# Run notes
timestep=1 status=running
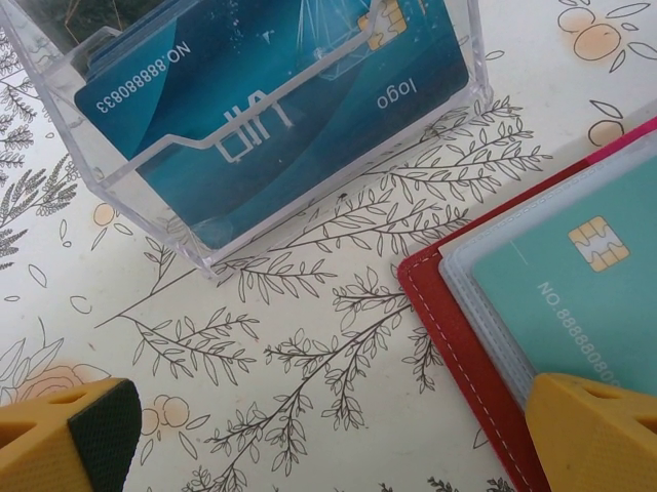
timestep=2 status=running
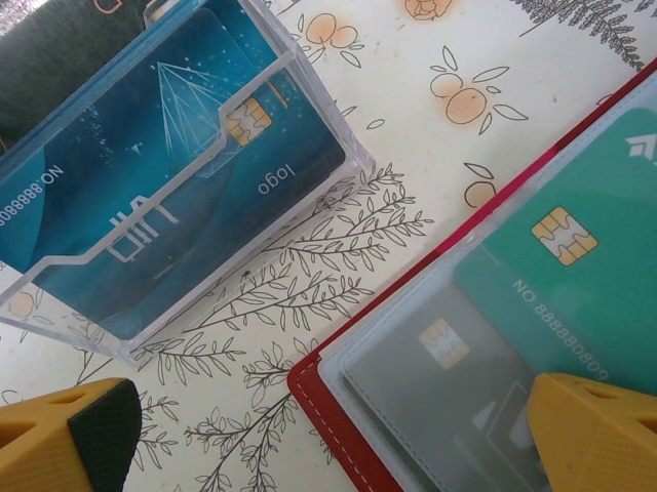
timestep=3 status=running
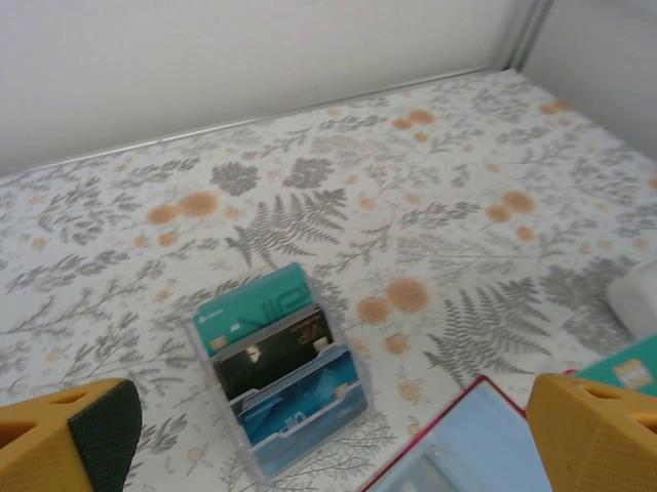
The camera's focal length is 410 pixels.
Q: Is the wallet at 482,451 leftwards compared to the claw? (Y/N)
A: N
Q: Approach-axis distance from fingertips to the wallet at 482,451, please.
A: 14.0 centimeters
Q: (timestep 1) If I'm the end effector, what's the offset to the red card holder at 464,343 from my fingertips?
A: right: 3.5 centimeters, up: 0.2 centimeters, forward: 1.7 centimeters
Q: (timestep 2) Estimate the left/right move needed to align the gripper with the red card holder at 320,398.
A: left: 0.3 centimeters
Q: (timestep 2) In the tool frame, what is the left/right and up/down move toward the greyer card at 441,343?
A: right: 2.8 centimeters, up: 0.6 centimeters
